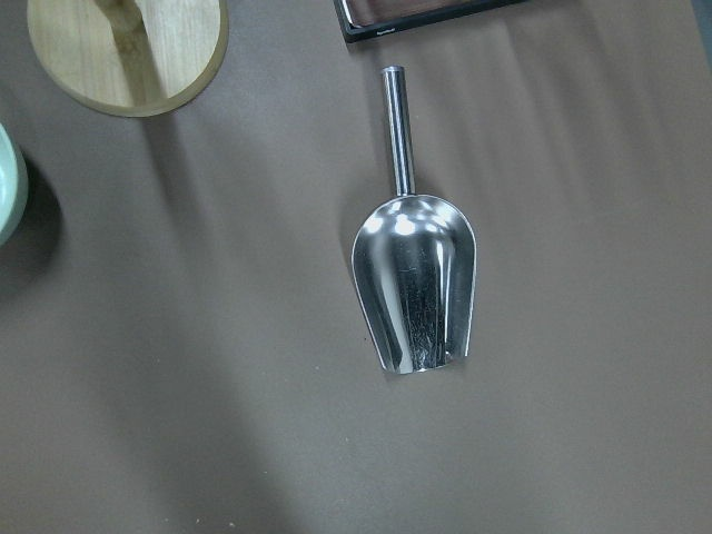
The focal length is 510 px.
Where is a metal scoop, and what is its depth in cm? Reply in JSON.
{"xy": [414, 253], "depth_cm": 39.8}
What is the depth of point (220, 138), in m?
0.414
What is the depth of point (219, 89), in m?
0.414
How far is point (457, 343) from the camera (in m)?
0.412
